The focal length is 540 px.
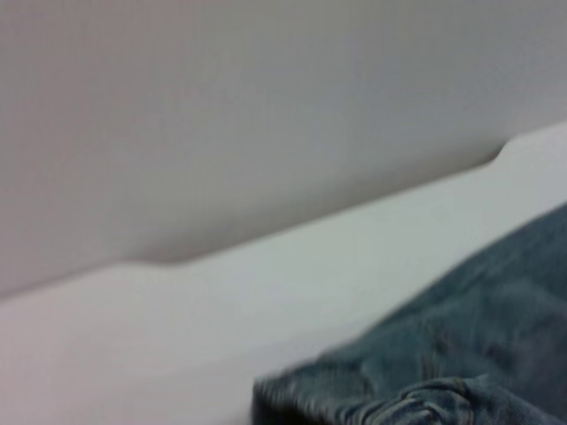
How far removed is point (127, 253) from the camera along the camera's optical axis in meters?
0.455

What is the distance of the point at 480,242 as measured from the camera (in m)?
0.446

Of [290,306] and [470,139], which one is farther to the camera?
[470,139]

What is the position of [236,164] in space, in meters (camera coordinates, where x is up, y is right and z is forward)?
(0.042, -0.034, 0.439)

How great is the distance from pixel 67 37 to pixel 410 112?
0.288 m

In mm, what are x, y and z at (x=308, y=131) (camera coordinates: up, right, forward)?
(70, 26, 447)

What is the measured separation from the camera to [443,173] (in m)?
0.548

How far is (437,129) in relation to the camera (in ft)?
1.668

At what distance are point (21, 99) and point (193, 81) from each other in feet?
0.358

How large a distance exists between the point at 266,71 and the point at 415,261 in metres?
0.190

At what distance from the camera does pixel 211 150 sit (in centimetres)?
42.1

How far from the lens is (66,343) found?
0.394 metres

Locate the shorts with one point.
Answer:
(443,373)

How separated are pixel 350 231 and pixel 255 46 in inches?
6.98

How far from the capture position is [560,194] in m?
0.483

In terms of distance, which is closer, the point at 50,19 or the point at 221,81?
the point at 50,19

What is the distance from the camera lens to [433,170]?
1.780ft

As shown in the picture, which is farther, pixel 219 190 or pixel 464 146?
pixel 464 146
